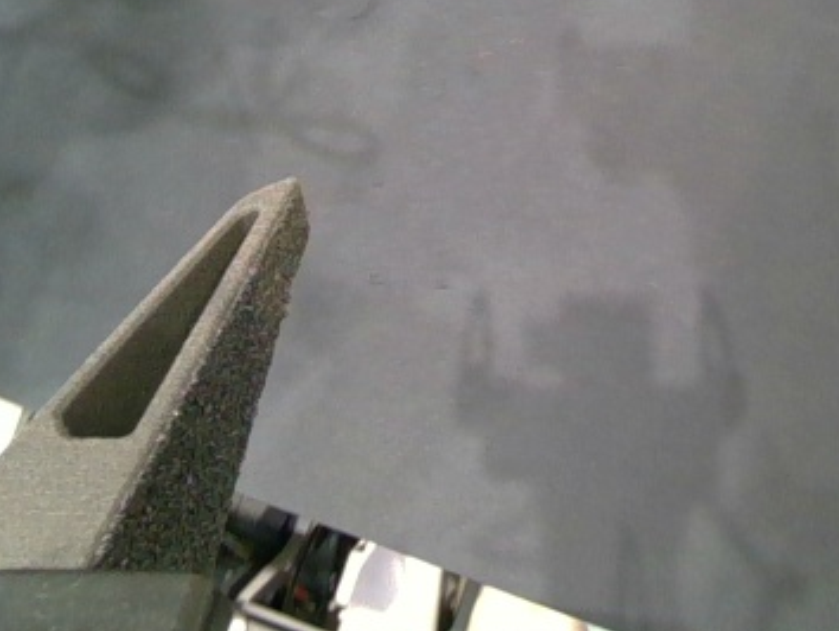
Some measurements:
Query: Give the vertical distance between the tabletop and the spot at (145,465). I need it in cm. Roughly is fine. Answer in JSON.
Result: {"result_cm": 29}
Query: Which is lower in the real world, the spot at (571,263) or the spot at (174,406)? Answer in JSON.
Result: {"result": "spot at (571,263)"}
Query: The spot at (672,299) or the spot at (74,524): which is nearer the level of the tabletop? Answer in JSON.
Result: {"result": "spot at (672,299)"}
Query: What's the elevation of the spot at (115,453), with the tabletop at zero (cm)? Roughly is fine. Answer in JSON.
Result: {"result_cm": 29}
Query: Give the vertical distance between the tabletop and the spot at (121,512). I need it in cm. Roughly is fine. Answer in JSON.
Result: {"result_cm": 29}
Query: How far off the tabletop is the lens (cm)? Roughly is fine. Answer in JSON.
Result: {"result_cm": 36}
